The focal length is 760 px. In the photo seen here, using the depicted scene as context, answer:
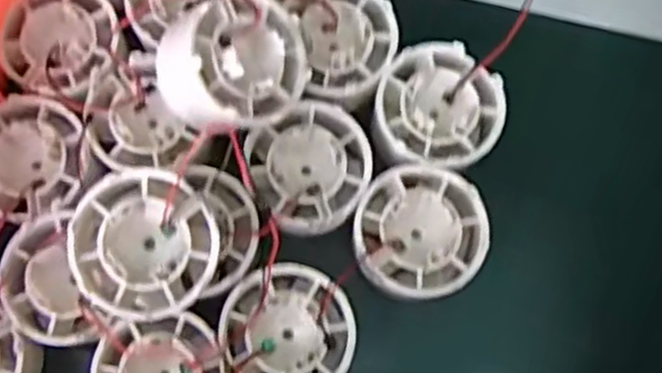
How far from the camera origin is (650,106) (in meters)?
0.398

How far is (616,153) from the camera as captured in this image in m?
0.408

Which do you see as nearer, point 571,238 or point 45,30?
point 45,30

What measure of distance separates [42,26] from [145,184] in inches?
4.27

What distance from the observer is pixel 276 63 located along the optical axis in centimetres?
29.4

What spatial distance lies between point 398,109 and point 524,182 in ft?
0.435

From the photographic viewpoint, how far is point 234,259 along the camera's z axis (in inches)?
11.90

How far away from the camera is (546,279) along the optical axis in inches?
16.61

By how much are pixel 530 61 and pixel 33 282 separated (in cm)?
26.9

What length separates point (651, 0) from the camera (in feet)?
1.259

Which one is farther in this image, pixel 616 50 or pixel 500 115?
pixel 616 50

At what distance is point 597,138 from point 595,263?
0.217ft

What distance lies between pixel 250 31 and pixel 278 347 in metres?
0.126

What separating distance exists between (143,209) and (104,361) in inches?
2.55

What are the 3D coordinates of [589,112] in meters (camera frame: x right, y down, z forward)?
(0.134, -0.039, 0.409)

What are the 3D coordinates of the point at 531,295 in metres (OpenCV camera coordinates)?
(0.108, 0.059, 0.424)

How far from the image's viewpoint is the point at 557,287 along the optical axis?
42.0cm

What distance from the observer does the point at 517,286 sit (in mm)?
425

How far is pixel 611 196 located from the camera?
1.352 ft

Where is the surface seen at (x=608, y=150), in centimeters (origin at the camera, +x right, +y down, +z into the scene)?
(14.4, -1.9, 41.0)

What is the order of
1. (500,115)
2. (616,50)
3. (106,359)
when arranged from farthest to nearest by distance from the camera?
1. (616,50)
2. (500,115)
3. (106,359)

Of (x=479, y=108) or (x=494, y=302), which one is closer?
(x=479, y=108)

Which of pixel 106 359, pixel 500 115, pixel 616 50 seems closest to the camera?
pixel 106 359
